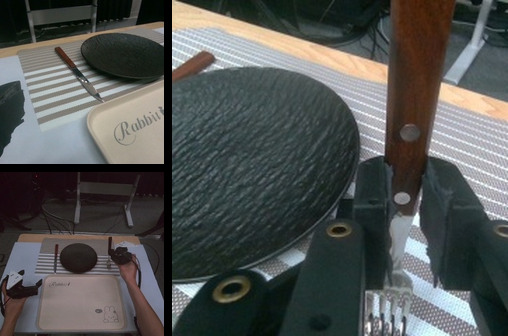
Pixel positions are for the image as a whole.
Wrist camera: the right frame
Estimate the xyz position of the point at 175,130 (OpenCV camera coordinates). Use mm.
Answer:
(-139, -32, 277)

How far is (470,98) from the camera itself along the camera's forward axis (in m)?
0.333

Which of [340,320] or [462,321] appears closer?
[340,320]

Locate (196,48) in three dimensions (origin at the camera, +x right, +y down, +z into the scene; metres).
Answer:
(-0.169, -0.143, 0.382)

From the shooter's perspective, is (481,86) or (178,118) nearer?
(178,118)

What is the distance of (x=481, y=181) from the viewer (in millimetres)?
237

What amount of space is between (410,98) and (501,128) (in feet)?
0.845

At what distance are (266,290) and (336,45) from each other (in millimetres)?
1618

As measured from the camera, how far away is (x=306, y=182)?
0.230 meters

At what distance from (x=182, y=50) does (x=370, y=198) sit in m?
0.390

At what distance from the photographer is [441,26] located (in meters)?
0.060

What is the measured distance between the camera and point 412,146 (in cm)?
8.0

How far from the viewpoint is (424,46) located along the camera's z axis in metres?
0.063

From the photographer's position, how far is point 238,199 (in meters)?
0.229

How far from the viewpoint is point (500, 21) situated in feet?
5.257

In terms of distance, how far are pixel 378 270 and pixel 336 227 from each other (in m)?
0.016

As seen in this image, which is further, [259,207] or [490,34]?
[490,34]
